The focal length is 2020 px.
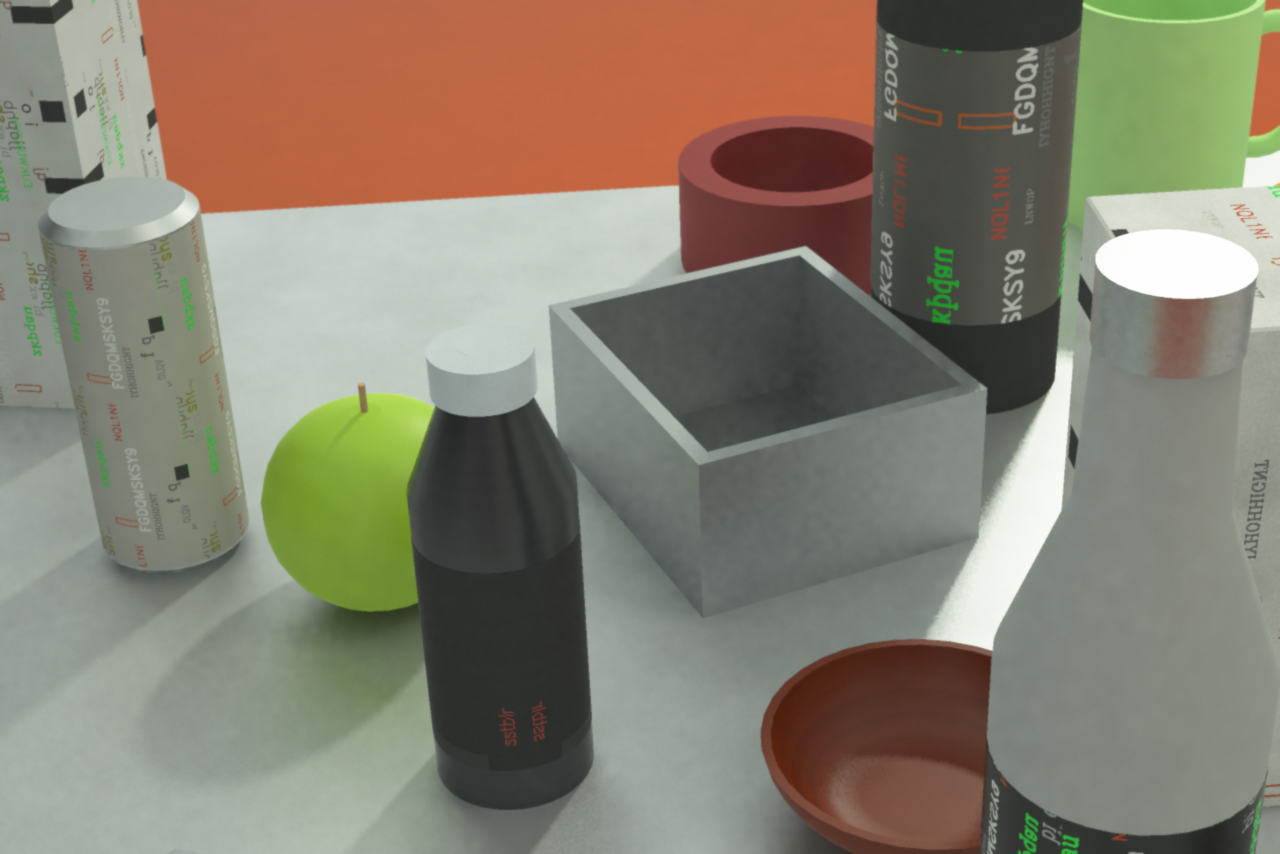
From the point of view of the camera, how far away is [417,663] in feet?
2.201

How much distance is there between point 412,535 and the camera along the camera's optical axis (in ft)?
1.889

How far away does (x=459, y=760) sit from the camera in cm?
60.2

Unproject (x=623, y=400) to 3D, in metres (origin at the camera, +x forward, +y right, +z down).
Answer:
(0.709, -0.006, -0.009)

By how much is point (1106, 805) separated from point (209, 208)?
2291 millimetres

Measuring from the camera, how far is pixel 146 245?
0.658 meters

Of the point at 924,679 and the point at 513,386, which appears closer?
the point at 513,386

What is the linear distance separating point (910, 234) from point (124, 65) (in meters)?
0.319

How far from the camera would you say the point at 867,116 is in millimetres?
2774

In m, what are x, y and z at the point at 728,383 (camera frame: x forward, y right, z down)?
(0.805, 0.035, -0.017)

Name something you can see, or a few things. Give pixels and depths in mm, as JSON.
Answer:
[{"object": "bottle", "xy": [499, 578], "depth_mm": 564}]

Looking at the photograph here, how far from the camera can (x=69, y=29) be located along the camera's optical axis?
29.80 inches

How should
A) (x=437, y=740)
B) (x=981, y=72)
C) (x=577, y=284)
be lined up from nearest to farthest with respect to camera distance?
1. (x=437, y=740)
2. (x=981, y=72)
3. (x=577, y=284)

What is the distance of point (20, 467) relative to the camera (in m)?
0.792

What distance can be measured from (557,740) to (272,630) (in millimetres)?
138

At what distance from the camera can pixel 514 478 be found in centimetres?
55.5

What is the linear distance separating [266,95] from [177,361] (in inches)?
91.69

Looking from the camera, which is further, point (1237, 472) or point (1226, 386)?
point (1237, 472)
